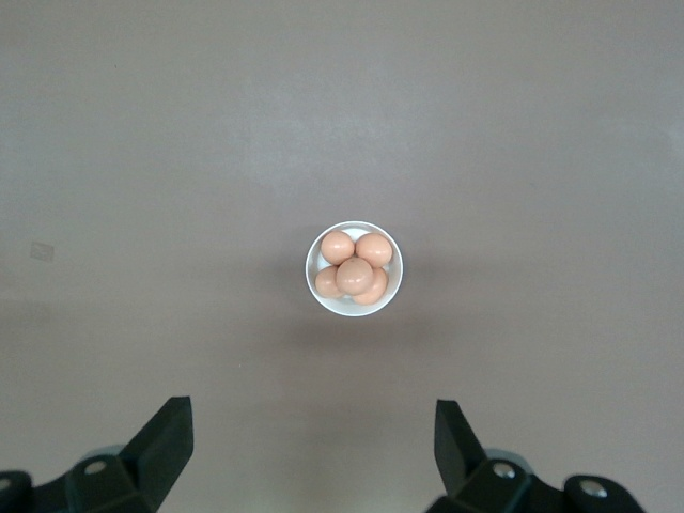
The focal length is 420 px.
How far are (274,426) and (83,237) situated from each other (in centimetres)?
36.8

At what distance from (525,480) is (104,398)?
2.080 ft

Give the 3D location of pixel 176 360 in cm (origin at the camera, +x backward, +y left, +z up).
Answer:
(-57.5, 23.4, -14.3)

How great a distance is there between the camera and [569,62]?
0.519m

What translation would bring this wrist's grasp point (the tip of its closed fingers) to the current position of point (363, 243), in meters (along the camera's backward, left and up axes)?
(-0.348, -0.034, 0.078)

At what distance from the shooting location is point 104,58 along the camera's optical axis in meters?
0.511

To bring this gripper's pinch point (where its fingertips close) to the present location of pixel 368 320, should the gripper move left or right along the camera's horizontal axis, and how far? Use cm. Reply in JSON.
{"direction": "right", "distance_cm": 4.3}

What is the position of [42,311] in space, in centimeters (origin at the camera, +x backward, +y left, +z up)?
(-56.1, 41.5, -7.3)

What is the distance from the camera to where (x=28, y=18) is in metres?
0.503

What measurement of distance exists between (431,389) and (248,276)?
302 millimetres

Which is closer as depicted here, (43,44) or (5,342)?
(43,44)

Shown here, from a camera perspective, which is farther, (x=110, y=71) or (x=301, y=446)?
(x=301, y=446)

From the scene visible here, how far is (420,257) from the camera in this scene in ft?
1.829

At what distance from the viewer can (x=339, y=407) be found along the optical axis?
0.590 m

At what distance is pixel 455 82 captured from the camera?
20.54 inches

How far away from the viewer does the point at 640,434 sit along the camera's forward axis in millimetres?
602

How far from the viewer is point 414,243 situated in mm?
554

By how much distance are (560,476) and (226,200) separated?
0.628 m

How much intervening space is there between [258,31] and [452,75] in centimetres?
24.9

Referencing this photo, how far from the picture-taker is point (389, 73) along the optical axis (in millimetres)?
519

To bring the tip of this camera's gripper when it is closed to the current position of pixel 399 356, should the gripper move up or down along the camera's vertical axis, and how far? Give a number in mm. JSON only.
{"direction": "down", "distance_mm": 78}

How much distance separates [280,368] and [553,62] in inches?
21.23

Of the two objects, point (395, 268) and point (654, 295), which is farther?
point (654, 295)

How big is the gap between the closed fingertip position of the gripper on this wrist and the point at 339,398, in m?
0.447

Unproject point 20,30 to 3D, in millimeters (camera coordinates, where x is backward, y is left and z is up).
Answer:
(-505, 397, 279)
